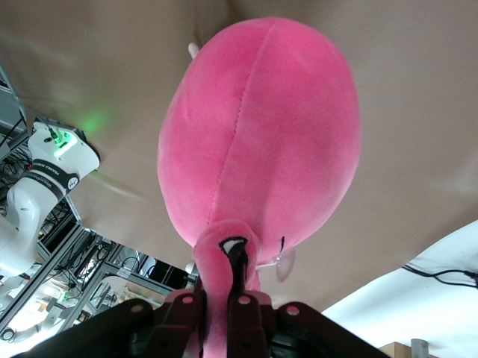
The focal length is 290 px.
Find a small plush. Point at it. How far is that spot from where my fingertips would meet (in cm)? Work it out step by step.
Where the fingertips would meet: pixel (223, 291), depth ~ 16.4 cm
Small plush: pixel (259, 149), depth ~ 14.9 cm
Ahead = object depth - fingertip depth = 14.9 - 16.4 = -1.5 cm
Right of the fingertips ~ 2.0 cm
Down from the fingertips ~ -7.9 cm
Distance = sqrt(ahead**2 + right**2 + down**2) = sqrt((-1.5)**2 + 2.0**2 + (-7.9)**2) = 8.3 cm
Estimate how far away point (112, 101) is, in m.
0.696
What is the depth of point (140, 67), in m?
0.590
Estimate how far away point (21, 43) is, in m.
0.656
